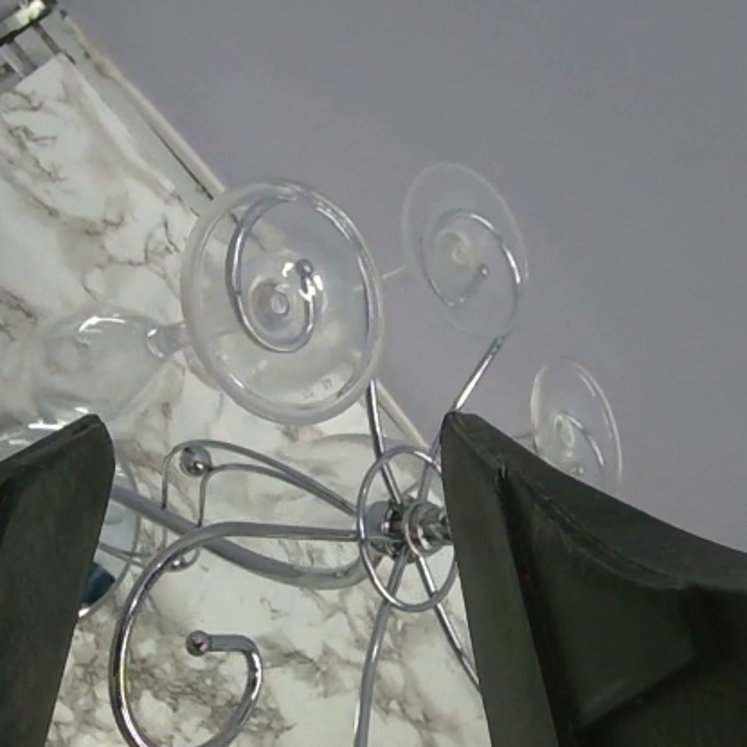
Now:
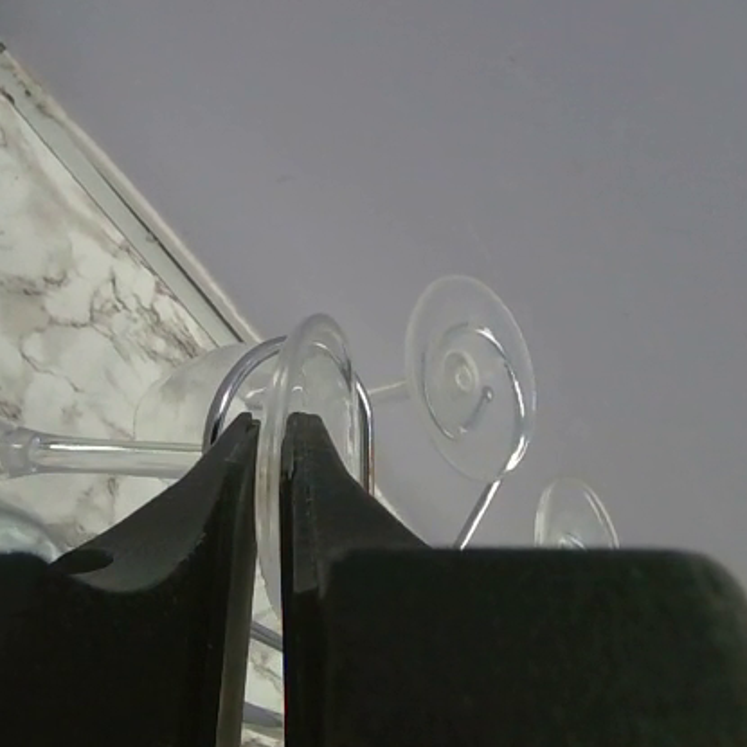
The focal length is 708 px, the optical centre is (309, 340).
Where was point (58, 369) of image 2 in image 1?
[116, 302]
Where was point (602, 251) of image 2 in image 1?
[620, 179]
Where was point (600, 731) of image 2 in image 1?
on the gripper
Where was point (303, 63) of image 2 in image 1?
[334, 12]
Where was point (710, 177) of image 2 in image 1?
[719, 99]
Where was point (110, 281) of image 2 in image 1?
[163, 226]
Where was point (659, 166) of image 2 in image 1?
[670, 91]
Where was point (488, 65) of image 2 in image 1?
[505, 2]
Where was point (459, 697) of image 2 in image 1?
on the gripper
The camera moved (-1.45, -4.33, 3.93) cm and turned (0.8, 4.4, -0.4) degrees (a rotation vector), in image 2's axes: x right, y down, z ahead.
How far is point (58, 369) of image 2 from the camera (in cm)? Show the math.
Same point in image 1: (116, 302)
Lens distortion: small
Without the rotation = (116, 302) rotated by (-0.8, -4.4, 0.4) degrees = (57, 310)
Parallax in y = 310 - 369 = -59 px
Pixels from centre = 310 - 340 = -30 px
Depth = (focal length * move down - pixels from centre * move ahead) / parallax = (708 * (-4.33) - (-30) * 3.93) / (-59) = (-3065.64 - (-117.9)) / (-59) = -2947.74 / (-59) = 50.0 cm
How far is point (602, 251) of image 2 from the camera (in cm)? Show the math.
Same point in image 1: (620, 179)
Lens distortion: small
Without the rotation = (620, 179) rotated by (-0.8, -4.4, 0.4) degrees = (557, 196)
Parallax in y = 196 - 251 = -55 px
Pixels from centre = 196 - 340 = -144 px
Depth = (focal length * move down - pixels from centre * move ahead) / parallax = (708 * (-4.33) - (-144) * 3.93) / (-55) = (-3065.64 - (-565.92)) / (-55) = -2499.72 / (-55) = 45.4 cm
